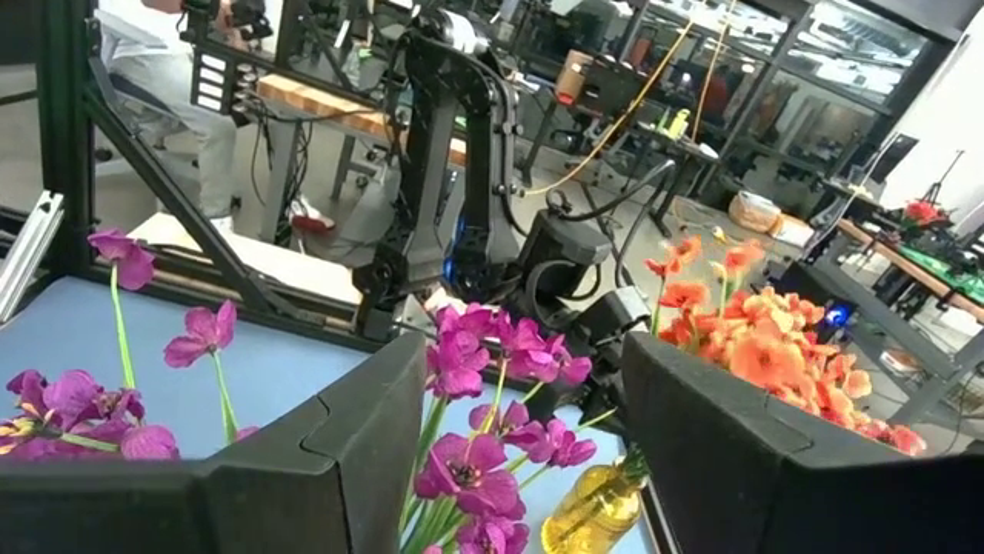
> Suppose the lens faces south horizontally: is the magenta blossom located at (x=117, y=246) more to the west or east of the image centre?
east
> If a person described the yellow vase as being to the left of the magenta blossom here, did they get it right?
no
